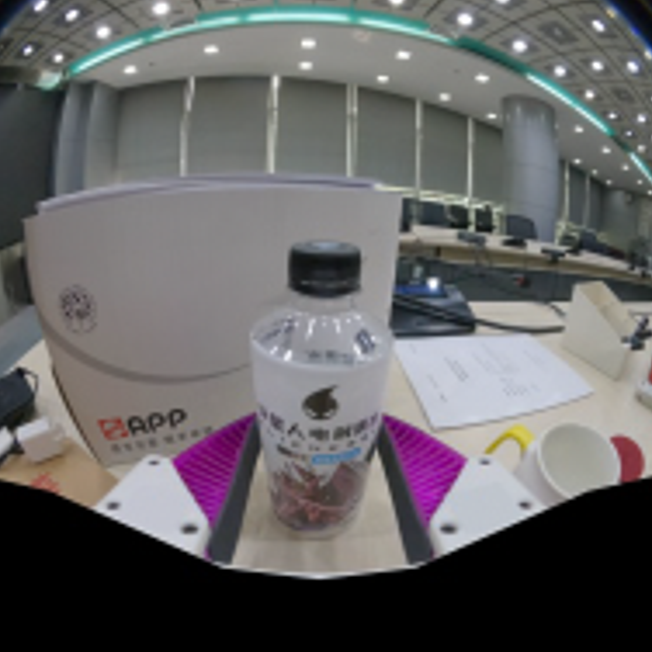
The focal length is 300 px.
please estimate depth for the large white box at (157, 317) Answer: 179 millimetres
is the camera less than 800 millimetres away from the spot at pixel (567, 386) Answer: Yes
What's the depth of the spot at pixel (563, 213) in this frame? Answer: 6039 millimetres
